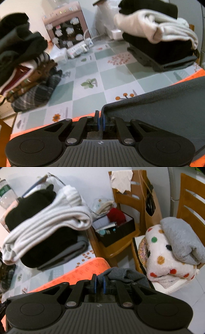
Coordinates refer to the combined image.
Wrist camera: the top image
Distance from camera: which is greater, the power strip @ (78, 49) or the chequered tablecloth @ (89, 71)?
the power strip
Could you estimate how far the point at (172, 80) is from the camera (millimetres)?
around 235 mm
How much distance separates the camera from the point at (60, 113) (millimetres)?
around 250 mm
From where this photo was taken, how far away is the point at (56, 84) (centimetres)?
around 36 cm
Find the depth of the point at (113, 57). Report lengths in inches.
around 17 in
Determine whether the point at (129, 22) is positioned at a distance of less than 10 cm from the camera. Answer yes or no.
no
